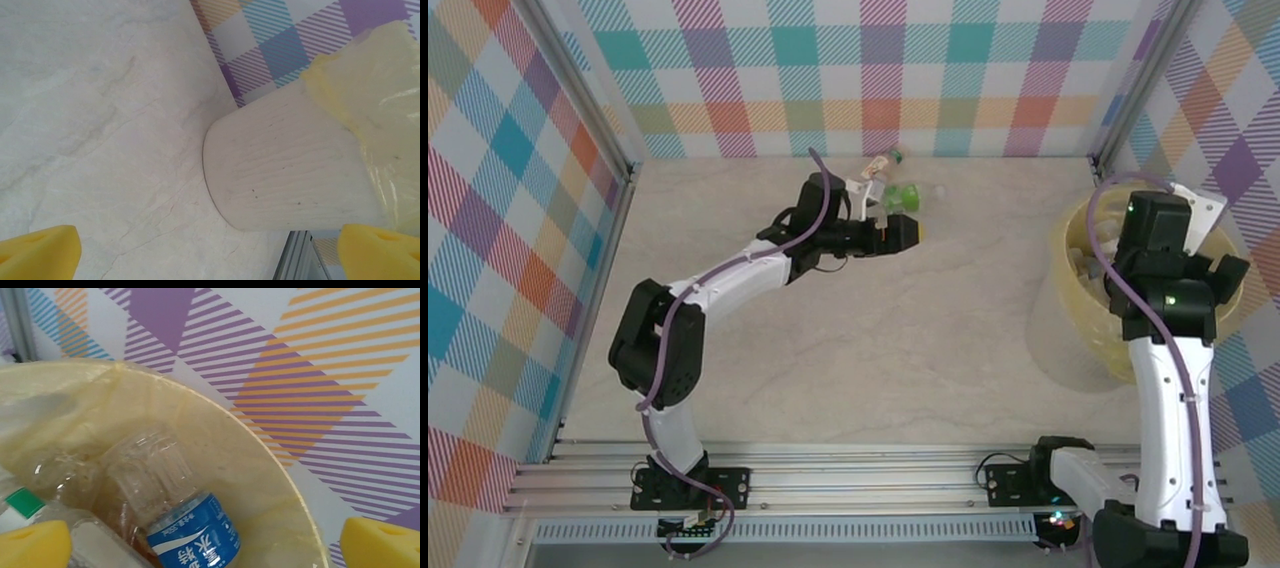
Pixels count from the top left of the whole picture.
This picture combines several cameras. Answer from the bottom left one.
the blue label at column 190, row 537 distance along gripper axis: 7.1 centimeters
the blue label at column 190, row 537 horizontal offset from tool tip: left: 0.9 centimeters
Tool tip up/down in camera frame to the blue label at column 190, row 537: down
